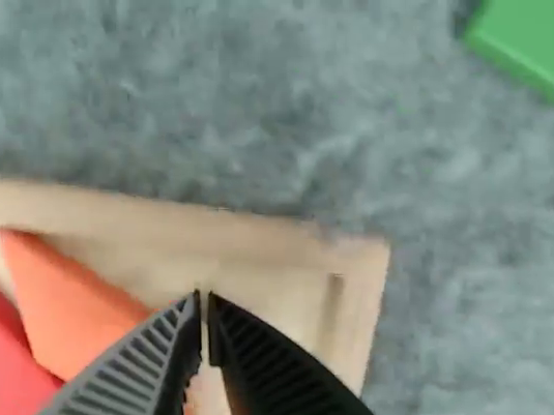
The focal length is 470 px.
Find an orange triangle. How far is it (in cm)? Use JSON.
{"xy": [65, 304], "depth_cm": 11.3}
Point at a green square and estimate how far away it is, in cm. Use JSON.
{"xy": [531, 34], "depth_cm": 8.6}
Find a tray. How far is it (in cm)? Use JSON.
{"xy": [231, 227], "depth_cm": 10.4}
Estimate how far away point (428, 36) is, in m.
0.088
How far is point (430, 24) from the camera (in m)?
0.087
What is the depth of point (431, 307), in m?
0.107
